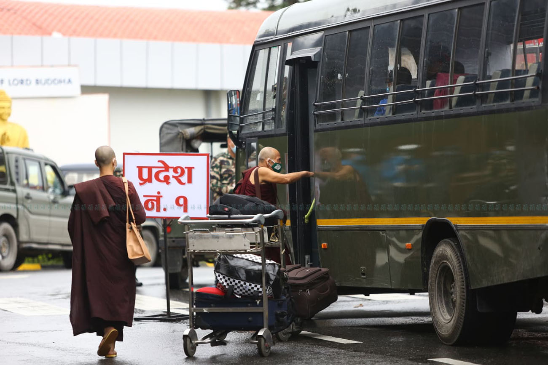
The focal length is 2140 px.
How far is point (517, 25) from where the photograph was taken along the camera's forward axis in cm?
1601

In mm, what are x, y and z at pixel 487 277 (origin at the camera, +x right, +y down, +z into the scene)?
(1641, 728, 16440)

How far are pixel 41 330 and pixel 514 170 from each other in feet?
23.7

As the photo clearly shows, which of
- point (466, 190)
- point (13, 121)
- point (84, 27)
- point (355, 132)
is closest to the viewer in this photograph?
point (466, 190)

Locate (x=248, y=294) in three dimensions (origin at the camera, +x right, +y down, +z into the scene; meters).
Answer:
(-0.21, 0.91, 17.48)

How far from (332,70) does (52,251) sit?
22.3 metres

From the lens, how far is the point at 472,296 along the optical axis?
56.7ft

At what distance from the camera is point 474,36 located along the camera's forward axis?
56.1 ft

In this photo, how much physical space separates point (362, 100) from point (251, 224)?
2913 millimetres

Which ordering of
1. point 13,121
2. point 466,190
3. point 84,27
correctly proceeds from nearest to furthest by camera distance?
1. point 466,190
2. point 13,121
3. point 84,27

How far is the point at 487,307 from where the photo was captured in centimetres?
1704

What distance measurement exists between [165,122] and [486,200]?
1766 cm

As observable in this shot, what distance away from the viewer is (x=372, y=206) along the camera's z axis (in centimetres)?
1981

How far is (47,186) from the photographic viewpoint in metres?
42.5

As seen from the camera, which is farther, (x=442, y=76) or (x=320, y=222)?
(x=320, y=222)

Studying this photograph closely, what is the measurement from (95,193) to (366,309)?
7968mm

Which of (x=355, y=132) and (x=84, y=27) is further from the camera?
(x=84, y=27)

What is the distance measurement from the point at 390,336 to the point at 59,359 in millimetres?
3690

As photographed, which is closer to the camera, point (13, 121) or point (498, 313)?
point (498, 313)

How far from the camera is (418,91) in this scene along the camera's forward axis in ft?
60.3

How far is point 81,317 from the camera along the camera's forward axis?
17.9m

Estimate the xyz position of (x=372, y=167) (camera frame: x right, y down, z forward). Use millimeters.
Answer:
(904, -139, 19677)

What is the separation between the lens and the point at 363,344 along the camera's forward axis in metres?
18.5
